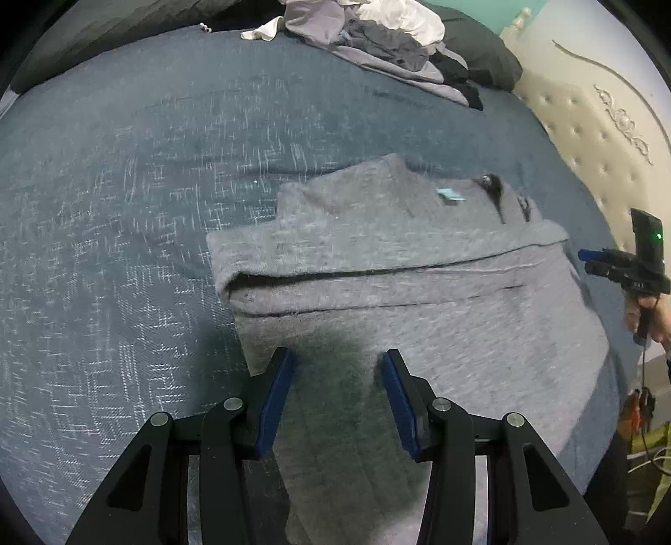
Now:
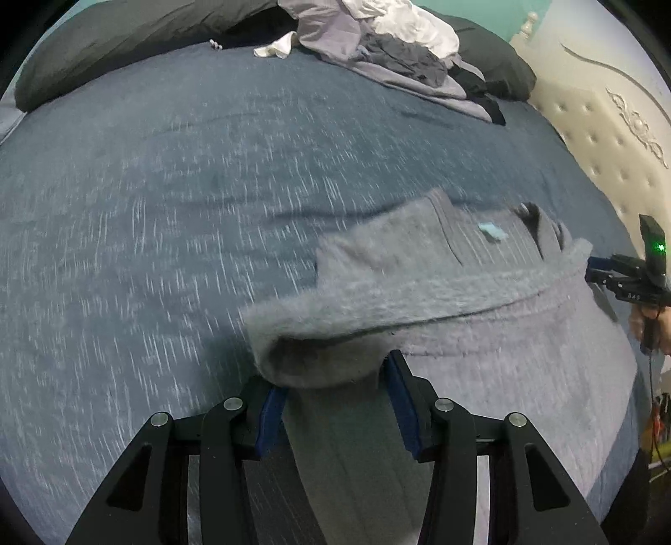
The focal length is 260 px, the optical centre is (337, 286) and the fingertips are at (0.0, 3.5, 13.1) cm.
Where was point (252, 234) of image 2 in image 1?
[225, 186]
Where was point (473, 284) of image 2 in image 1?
[419, 240]
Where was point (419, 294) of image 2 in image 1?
[365, 245]
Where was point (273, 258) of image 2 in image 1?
[241, 204]
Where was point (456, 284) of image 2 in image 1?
[402, 239]
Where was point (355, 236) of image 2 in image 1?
[312, 185]
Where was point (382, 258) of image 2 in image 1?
[335, 204]
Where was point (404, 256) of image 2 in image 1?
[357, 205]
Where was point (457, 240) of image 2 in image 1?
[410, 198]
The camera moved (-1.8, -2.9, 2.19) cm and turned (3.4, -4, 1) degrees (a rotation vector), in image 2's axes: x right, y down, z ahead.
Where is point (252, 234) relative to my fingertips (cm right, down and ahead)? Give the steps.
Match in image 1: (225, 186)
Lens distortion: too large to triangulate
Depth: about 15.2 cm
Right of the camera: about -5.2 cm
Down from the camera: about -3.3 cm
From the fingertips = (right, down, depth) - fingertips = (-5.2, -3.3, 15.2) - (0.0, 3.5, 13.1) = (-5.2, -6.8, 2.1) cm
Between the fingers? no
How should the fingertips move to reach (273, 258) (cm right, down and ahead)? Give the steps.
Match in image 1: (241, 204)
Lens distortion: too large to triangulate
Depth: about 14.8 cm
Right of the camera = (x - centre x) * depth / focal length = (273 - 337) * 14.8 / 260 = -3.6 cm
Down from the camera = (y - centre y) * depth / focal length = (258 - 286) * 14.8 / 260 = -1.6 cm
From the fingertips = (right, down, depth) - fingertips = (-3.6, -1.6, 14.8) - (0.0, 3.5, 13.1) = (-3.6, -5.1, 1.7) cm
Between the fingers? no
